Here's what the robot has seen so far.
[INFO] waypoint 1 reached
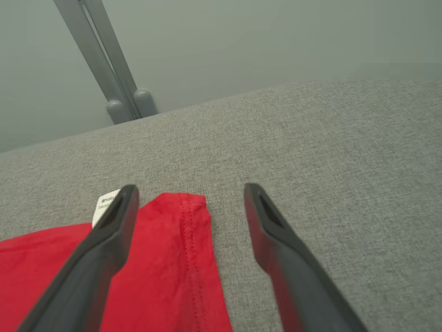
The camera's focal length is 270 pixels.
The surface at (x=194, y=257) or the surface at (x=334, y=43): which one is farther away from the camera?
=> Farther: the surface at (x=334, y=43)
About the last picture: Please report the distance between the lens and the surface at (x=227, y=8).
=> 407 mm or so.
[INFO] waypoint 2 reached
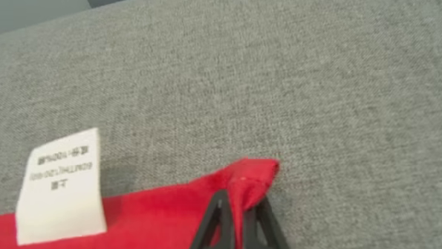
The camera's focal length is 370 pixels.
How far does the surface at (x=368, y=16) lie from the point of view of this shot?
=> That's 149 mm.
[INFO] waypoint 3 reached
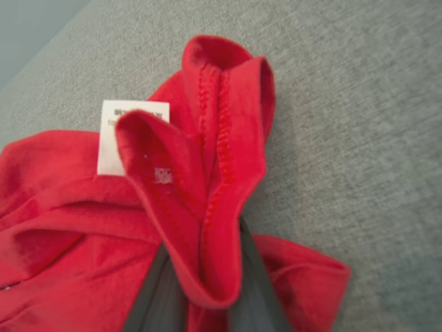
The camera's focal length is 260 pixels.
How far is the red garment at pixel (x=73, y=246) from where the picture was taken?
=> 114 mm, roughly.
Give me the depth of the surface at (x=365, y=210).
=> I'd say 78 mm.
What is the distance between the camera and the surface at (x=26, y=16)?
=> Approximately 480 mm.
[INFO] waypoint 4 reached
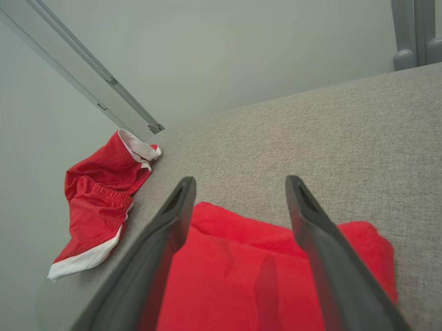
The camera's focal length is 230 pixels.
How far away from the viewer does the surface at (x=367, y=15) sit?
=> Around 411 mm.
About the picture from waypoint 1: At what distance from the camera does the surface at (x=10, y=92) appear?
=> Maybe 452 mm.
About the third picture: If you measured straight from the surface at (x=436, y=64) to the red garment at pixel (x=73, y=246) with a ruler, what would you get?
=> Around 155 mm, point to point.
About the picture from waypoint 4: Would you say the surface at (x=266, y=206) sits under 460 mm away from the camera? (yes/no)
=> yes
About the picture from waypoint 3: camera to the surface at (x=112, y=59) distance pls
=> The depth is 169 mm.
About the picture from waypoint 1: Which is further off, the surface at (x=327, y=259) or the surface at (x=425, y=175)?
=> It would be the surface at (x=425, y=175).
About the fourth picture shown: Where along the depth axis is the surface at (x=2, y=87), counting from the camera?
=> I'd estimate 650 mm.
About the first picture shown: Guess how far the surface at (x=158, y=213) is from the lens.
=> Looks like 181 mm.
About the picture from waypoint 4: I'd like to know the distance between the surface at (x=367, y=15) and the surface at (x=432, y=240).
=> Approximately 469 mm.
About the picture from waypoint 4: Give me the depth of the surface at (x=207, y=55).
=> Around 631 mm.
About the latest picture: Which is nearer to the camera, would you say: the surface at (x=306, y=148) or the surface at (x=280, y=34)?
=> That's the surface at (x=306, y=148).
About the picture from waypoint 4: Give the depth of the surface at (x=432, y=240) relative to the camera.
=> About 122 mm.
